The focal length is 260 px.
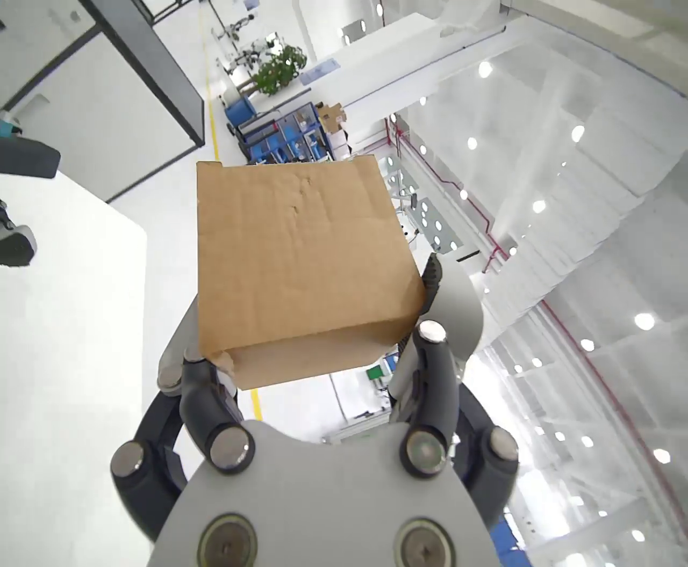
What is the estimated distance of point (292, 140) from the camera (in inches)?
196.61

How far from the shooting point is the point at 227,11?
18.254ft

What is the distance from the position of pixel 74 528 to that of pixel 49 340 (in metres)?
0.293

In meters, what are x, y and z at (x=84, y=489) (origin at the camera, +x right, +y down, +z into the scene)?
(-0.378, 0.334, 0.364)

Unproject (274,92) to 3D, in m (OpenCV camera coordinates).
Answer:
(-1.091, -3.639, 5.027)

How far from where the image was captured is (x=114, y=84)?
648 mm

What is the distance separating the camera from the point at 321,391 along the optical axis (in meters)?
3.247

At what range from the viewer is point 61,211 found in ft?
1.734

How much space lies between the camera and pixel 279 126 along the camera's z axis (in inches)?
195.17

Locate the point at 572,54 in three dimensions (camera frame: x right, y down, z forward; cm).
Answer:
(379.3, -341.2, 343.7)

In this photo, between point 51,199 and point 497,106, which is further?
point 497,106

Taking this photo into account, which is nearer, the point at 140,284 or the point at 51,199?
the point at 51,199

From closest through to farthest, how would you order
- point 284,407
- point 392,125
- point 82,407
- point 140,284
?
point 82,407 < point 140,284 < point 284,407 < point 392,125

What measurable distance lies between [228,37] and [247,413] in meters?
7.903

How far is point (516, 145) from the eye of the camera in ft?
16.100

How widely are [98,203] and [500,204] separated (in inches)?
276.10

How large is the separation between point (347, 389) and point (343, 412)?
0.634m

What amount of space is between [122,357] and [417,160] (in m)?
8.791

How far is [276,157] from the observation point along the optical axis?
4979 mm

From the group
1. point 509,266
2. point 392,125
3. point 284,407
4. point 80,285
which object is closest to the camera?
point 80,285

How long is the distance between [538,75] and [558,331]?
17.286 ft

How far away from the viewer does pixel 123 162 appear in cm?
80.2

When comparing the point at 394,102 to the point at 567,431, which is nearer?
the point at 394,102
